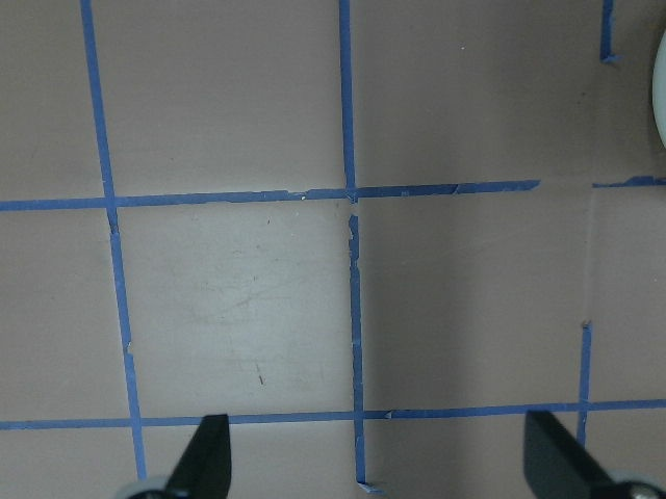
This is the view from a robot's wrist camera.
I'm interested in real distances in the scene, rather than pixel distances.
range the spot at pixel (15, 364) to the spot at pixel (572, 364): 58.9 cm
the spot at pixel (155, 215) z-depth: 47.9 cm
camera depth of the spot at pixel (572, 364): 50.7 cm
